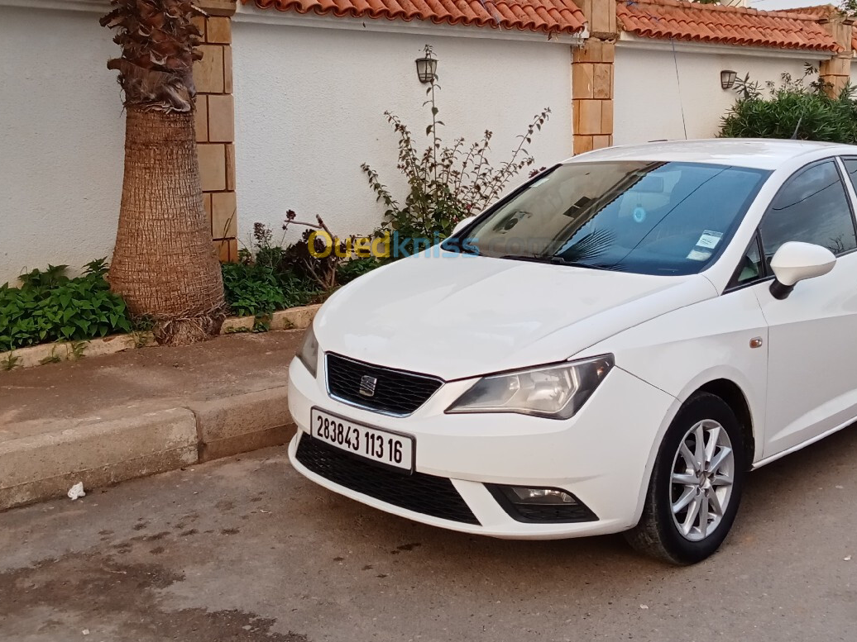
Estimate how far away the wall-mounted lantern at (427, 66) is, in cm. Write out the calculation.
Edge pixels: (426, 44), (425, 84)
True size ≈ 35.9 cm
Size in pixels = sqrt((426 - 425)^2 + (84 - 44)^2) = 40 px
Focal length ≈ 960 px
Distance from the camera = focal length * true size / size in pixels = 960 * 35.9 / 40 = 861.6 cm
